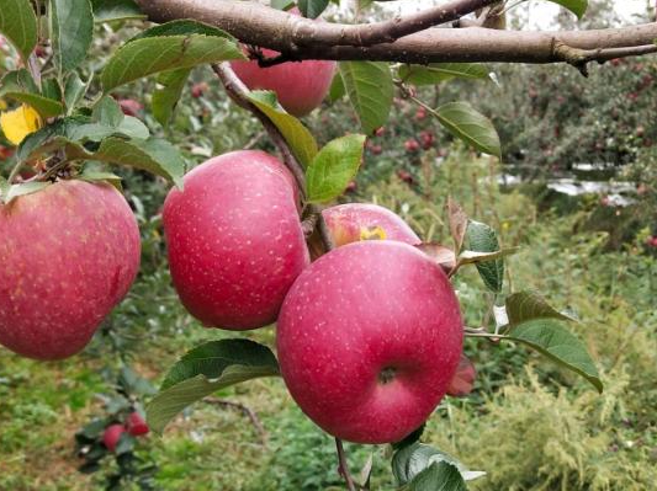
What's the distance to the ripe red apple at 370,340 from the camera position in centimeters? about 54.2 cm
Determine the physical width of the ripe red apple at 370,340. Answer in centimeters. about 7.9 cm
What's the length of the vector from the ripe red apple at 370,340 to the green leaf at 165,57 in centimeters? about 14.7 cm
